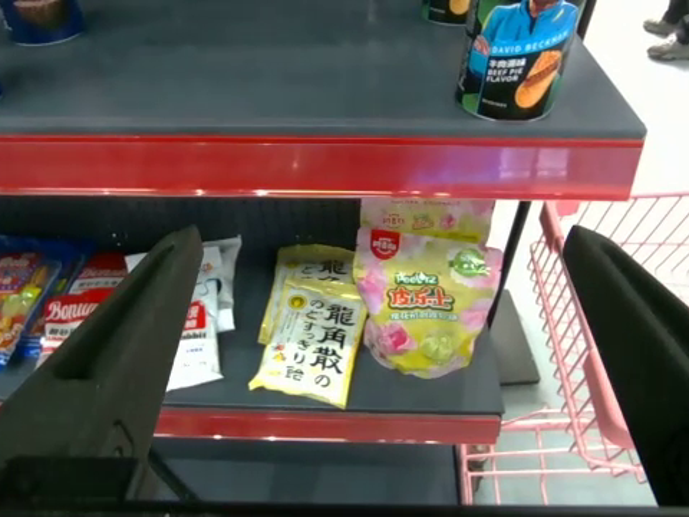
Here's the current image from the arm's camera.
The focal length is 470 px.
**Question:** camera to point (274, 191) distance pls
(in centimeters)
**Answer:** 31.9 centimeters

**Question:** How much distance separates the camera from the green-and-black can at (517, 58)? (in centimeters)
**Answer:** 27.7 centimeters

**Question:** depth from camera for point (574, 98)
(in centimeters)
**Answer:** 32.4 centimeters

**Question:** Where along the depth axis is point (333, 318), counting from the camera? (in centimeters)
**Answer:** 68.4 centimeters

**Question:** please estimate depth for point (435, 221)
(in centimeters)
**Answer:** 61.3 centimeters

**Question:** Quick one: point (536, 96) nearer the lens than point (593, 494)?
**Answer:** yes

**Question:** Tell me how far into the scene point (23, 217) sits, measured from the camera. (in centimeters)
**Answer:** 78.3 centimeters

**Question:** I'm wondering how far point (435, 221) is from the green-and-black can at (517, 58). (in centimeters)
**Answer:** 34.3 centimeters

